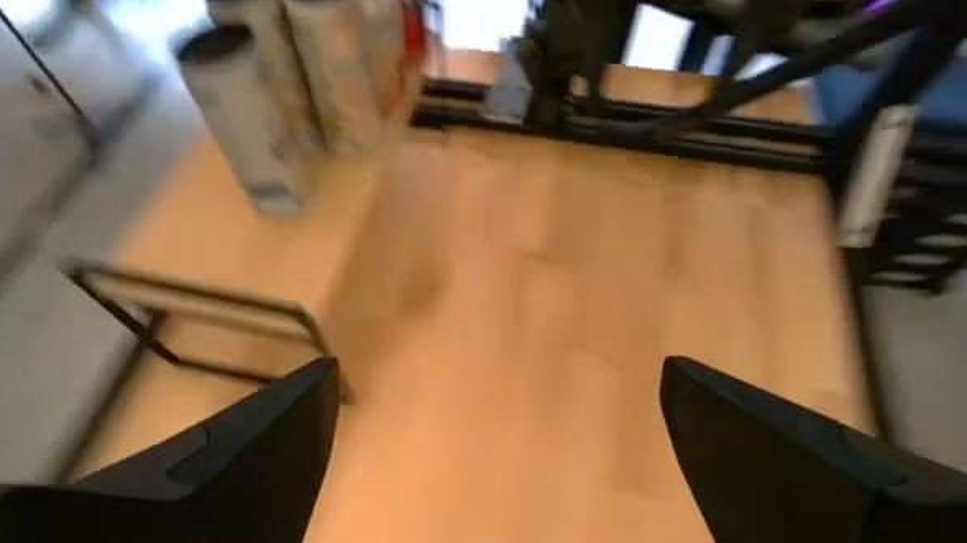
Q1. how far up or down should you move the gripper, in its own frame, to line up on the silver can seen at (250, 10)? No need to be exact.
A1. Up: 4 in

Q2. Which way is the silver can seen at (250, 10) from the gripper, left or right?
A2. Left

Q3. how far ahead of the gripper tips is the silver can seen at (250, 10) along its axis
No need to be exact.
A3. 13 in

